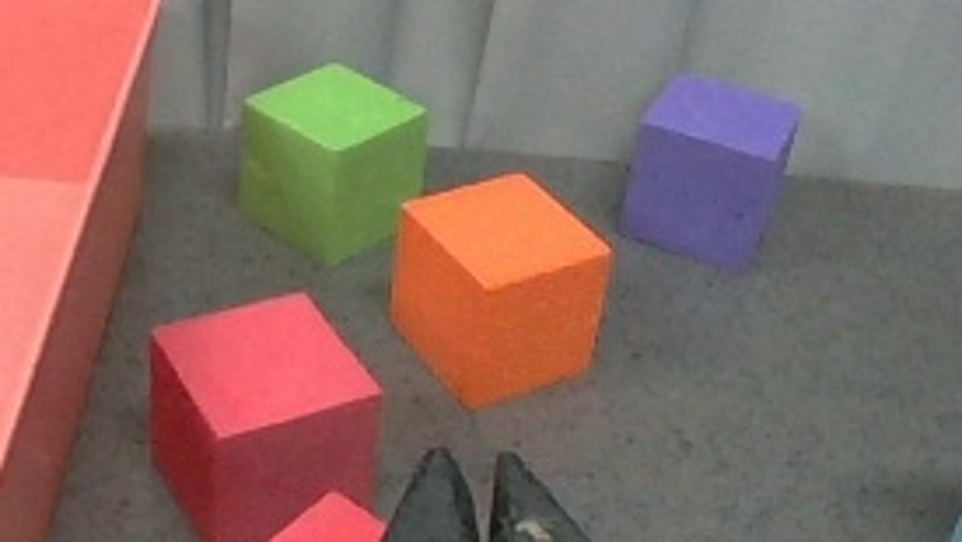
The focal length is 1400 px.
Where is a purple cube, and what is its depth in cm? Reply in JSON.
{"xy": [718, 138], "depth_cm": 62.0}
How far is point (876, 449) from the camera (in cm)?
54.5
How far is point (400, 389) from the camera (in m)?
0.556
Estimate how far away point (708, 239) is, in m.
0.641
